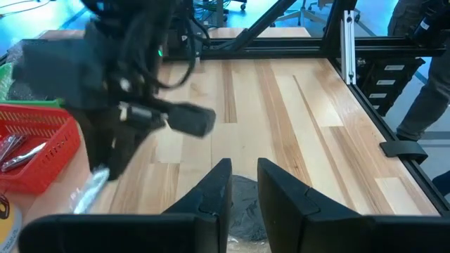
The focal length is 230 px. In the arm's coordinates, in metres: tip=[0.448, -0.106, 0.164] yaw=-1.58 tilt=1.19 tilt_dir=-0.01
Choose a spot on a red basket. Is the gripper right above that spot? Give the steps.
Red basket: at (47, 123)
Spot straight below the gripper: below the picture
Error right in the picture ≈ -0.278 m
Error up in the picture ≈ 0.184 m
Picture right, in the arm's axes = (cos(yaw), sin(yaw)) = (cos(-1.58), sin(-1.58)) = (-0.009, -1.000)
Picture up, in the arm's axes = (-sin(yaw), cos(yaw)) = (1.000, -0.009)
Move = error right × picture right + error up × picture up = -0.278 × (-0.009, -1.000) + 0.184 × (1.000, -0.009) = (0.187, 0.276) m
Target = tip + move = (0.448, -0.106) + (0.187, 0.276) = (0.635, 0.170) m
Length of the move = √(0.187² + 0.276²) = 0.333 m
Lined up (within 0.02 m)? 0.333 ≥ 0.02, so no
